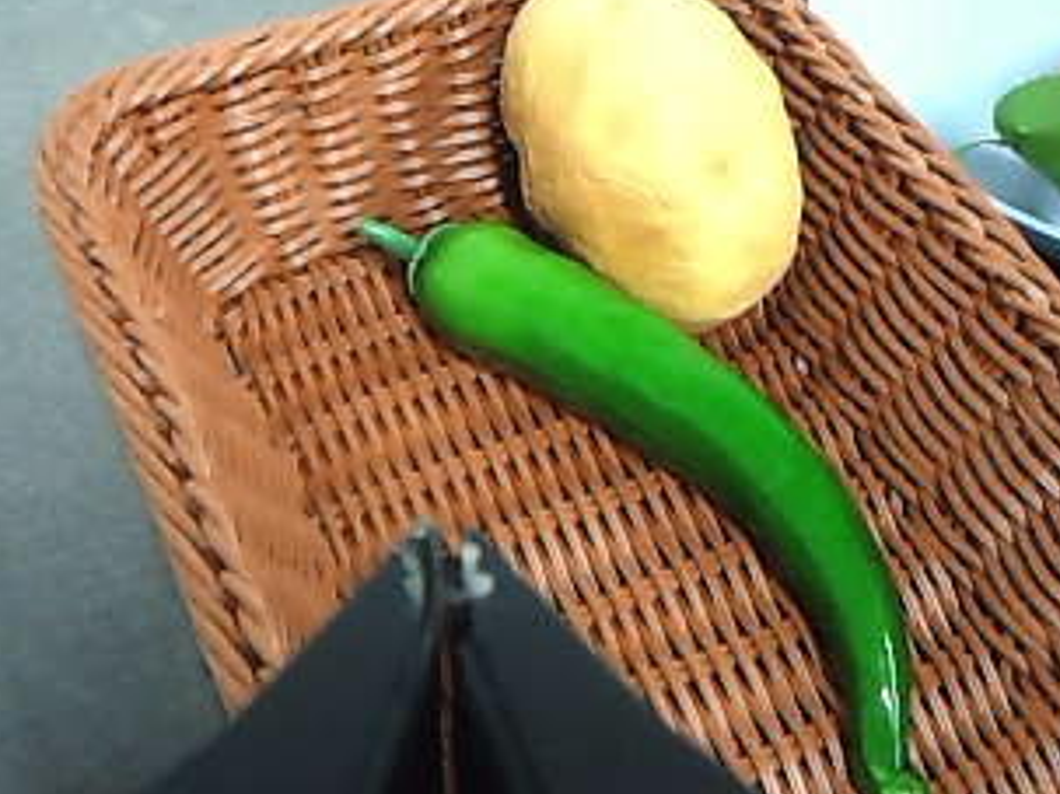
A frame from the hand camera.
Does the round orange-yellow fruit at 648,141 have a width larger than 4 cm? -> Yep
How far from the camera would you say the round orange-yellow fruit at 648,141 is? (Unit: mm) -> About 360 mm.
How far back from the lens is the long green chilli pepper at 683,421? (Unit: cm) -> Estimated at 35.1 cm.
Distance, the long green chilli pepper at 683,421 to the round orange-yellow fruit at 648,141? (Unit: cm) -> I'd say 6.4 cm.
